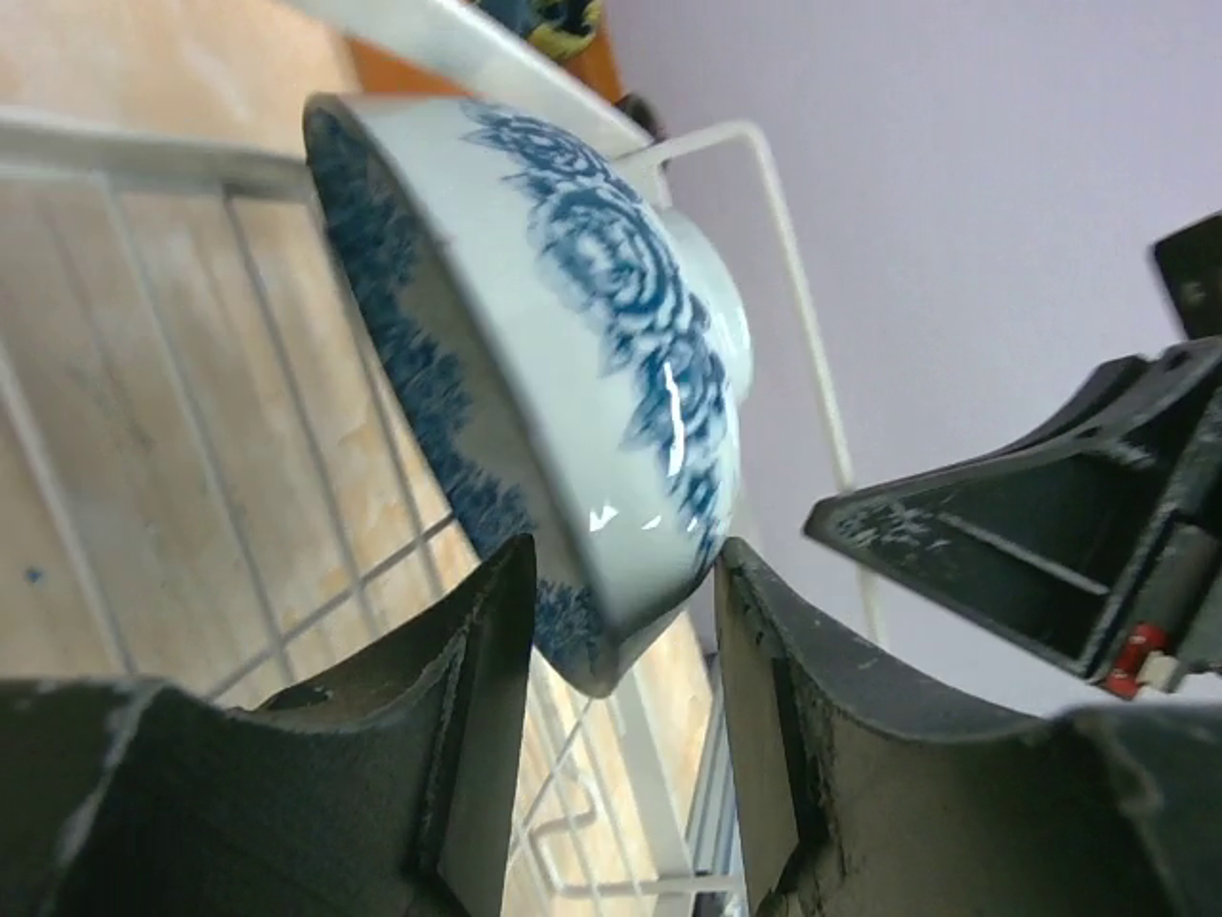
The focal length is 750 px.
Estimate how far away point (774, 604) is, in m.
0.105
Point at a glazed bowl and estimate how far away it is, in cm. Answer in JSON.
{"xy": [558, 325], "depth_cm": 11.3}
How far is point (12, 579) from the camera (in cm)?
13.7
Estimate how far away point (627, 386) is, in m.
0.118
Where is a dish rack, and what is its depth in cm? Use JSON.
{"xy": [159, 237], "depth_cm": 18.4}
